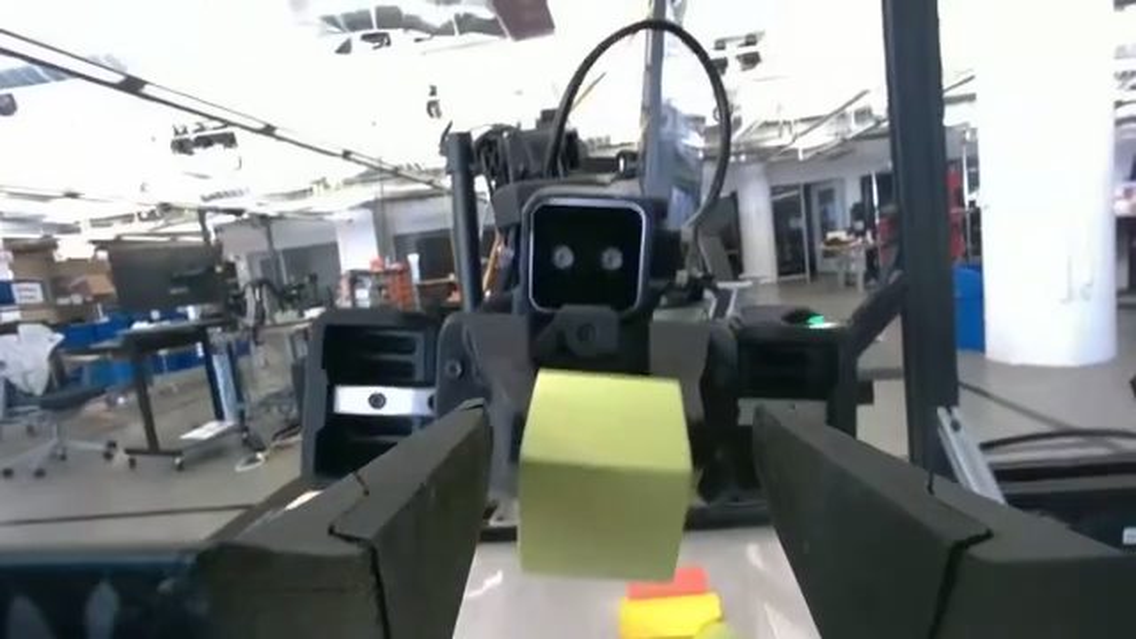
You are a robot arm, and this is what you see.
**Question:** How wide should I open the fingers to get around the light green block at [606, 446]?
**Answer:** 0.036 metres

